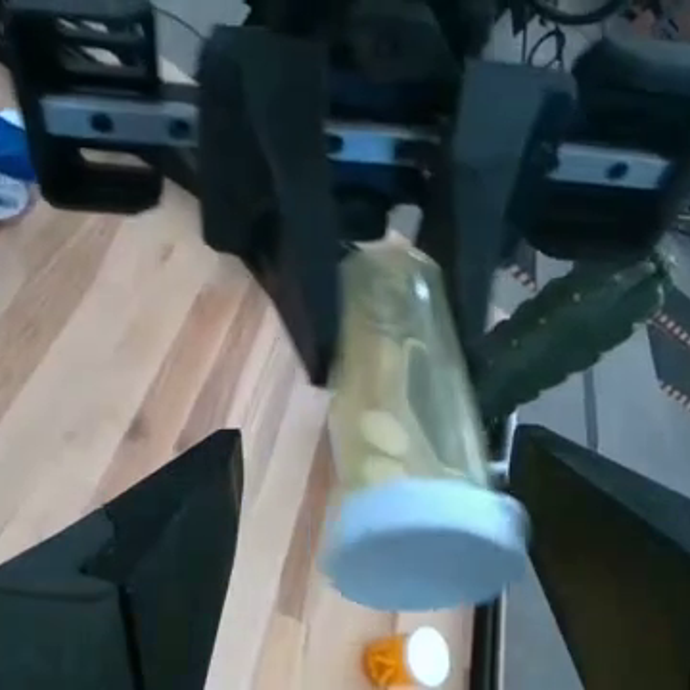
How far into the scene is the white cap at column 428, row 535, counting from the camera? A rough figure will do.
Its depth is about 0.08 meters.
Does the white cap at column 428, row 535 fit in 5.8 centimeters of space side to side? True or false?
true
